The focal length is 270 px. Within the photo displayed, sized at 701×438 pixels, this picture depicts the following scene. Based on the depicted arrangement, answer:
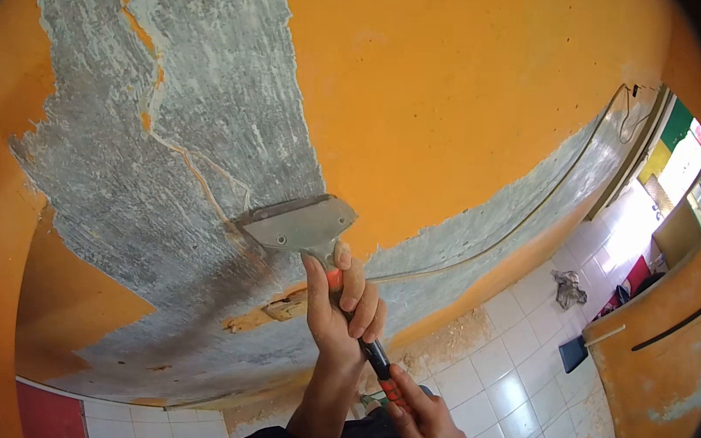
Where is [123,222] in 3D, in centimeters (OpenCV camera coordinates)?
(-18.9, -0.1, 16.5)

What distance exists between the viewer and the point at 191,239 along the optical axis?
0.219 m

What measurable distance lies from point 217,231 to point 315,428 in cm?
27.2

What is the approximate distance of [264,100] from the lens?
0.524 feet

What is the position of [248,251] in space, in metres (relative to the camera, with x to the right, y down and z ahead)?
(-0.109, 0.034, 0.271)

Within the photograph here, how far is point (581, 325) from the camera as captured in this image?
1.863m

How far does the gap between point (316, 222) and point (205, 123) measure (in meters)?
0.133

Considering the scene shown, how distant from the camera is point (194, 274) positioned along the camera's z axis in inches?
10.25

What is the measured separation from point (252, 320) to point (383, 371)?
0.270 m

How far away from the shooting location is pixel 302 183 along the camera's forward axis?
23.5 centimetres

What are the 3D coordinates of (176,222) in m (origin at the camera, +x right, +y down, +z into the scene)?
(-0.150, 0.001, 0.196)

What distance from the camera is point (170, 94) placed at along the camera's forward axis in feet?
0.400

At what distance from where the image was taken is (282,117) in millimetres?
176

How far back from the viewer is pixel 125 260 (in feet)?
0.636

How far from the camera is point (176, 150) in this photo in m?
0.152

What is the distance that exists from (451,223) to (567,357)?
2625 millimetres
